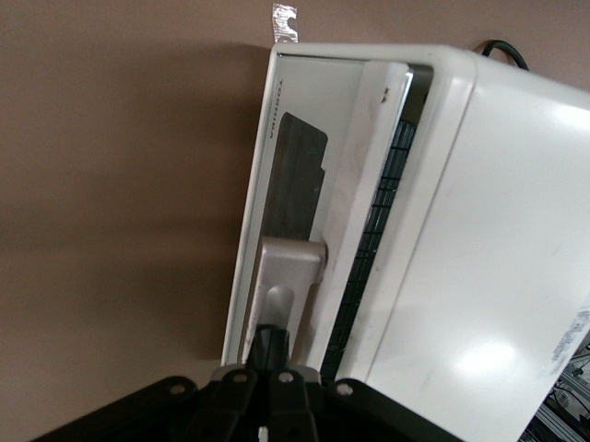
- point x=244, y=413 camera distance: 9.8 cm
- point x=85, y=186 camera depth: 27.0 cm
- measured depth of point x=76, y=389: 34.1 cm
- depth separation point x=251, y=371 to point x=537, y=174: 3.6 cm
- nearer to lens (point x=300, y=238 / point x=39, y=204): Point x=300, y=238
